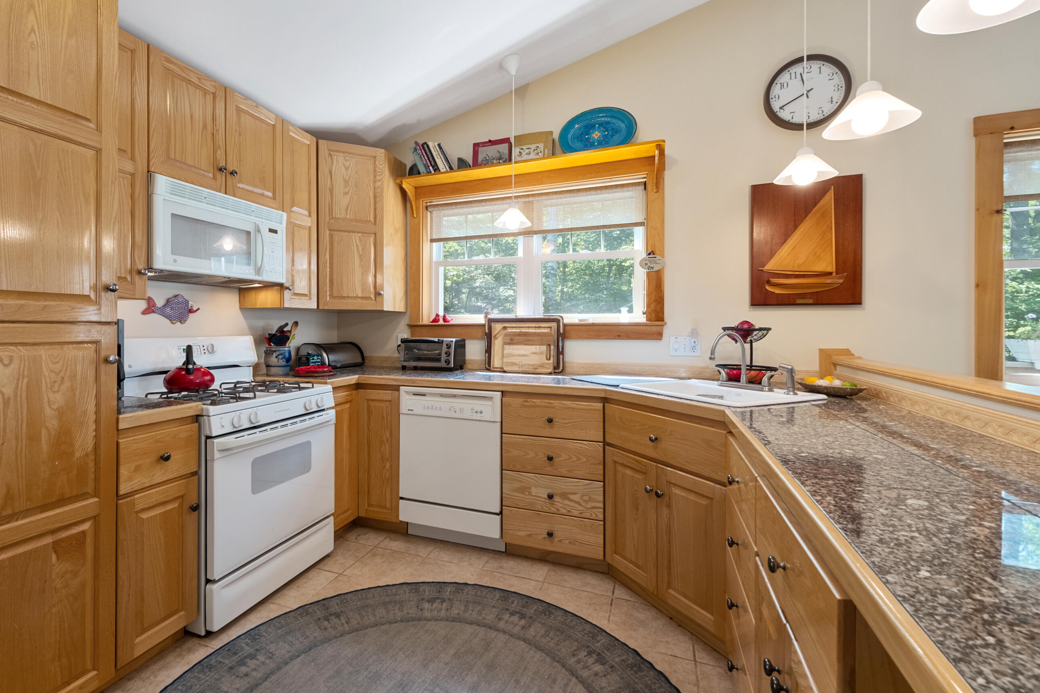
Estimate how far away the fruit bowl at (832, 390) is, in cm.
190.9
